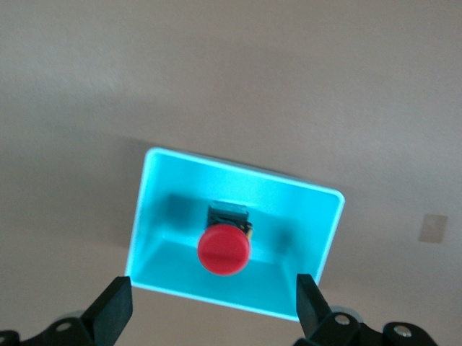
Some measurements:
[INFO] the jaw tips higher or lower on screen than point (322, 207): lower
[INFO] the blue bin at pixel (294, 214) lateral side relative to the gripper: right
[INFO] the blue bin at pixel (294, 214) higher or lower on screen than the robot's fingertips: higher
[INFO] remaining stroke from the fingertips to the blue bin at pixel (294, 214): 4.3 in
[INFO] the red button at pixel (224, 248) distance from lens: 7.7 in
